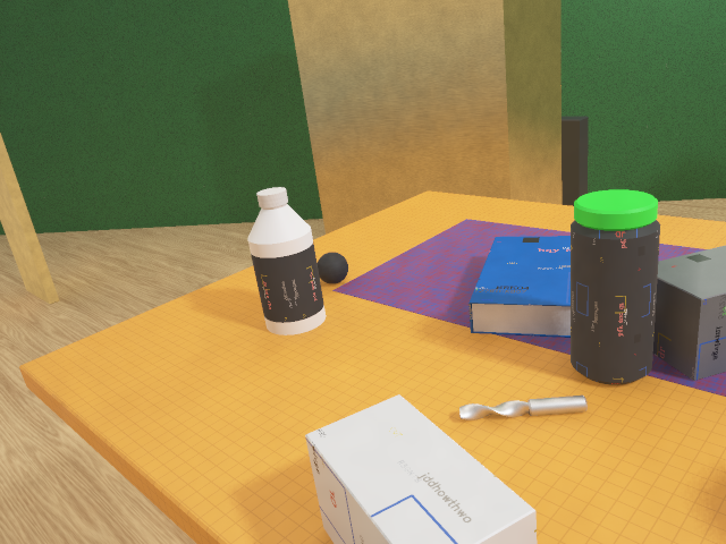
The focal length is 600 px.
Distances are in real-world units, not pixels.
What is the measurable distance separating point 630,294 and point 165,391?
1.350 feet

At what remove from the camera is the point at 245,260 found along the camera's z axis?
9.291ft

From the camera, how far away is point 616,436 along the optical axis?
1.385 ft

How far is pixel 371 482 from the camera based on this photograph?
12.06 inches

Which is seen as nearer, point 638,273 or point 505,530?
point 505,530

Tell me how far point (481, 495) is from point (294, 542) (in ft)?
0.470

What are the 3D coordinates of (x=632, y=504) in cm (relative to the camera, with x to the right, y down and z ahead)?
(16.4, 14.2, 36.4)

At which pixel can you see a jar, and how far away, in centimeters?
[614,285], 44.0 centimeters

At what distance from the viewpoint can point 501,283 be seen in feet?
1.979

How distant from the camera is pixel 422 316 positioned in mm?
633

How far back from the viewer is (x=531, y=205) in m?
0.938

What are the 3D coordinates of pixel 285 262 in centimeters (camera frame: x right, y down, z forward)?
(-7.8, -1.0, 60.3)

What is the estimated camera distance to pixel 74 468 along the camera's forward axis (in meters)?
1.518

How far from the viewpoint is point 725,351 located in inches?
18.35

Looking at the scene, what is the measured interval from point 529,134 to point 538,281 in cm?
114.5

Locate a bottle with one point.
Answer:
[285, 266]

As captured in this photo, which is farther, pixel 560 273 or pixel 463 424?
pixel 560 273

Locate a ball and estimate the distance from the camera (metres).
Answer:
(332,268), 0.723 metres

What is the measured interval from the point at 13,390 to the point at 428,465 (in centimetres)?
202.6

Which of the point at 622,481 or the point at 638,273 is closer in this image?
the point at 622,481
